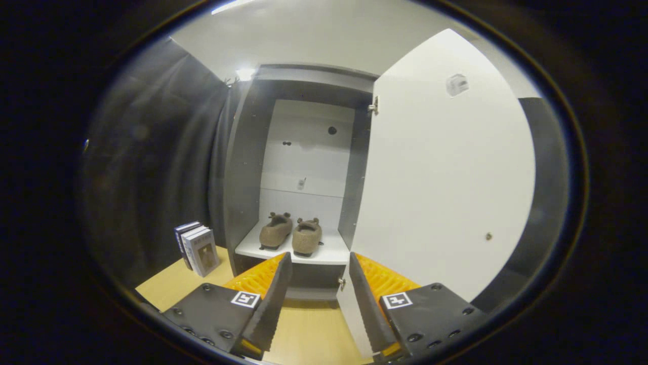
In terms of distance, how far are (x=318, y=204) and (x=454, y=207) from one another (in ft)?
1.854

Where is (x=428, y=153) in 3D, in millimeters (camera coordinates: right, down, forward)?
(138, -56, 196)

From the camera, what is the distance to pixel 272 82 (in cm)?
36.2

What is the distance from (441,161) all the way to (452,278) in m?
0.165

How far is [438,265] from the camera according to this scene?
151mm

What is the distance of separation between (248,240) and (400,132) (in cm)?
51.6

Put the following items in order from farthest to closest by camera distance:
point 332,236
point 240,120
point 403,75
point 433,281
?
point 332,236
point 240,120
point 403,75
point 433,281

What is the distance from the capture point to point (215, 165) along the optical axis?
2.530ft

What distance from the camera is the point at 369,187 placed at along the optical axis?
0.371 m

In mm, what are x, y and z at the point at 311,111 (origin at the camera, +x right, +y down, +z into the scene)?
(-72, -380, 633)

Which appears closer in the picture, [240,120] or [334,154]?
[240,120]

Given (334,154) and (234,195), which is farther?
(334,154)

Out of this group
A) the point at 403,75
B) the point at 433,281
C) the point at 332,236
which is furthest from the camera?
the point at 332,236

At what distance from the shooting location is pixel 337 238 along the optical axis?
1.891ft

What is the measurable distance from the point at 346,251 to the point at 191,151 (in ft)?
2.997

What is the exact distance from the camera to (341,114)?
25.49 inches

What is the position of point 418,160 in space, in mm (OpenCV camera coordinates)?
(133, -48, 216)

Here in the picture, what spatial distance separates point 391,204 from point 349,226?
0.290 metres

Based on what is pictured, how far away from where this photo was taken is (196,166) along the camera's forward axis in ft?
2.260

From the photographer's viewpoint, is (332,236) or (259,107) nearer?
(259,107)

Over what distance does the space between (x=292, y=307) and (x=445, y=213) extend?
0.631 metres

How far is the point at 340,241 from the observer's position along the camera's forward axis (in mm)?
554

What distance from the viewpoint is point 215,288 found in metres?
0.060
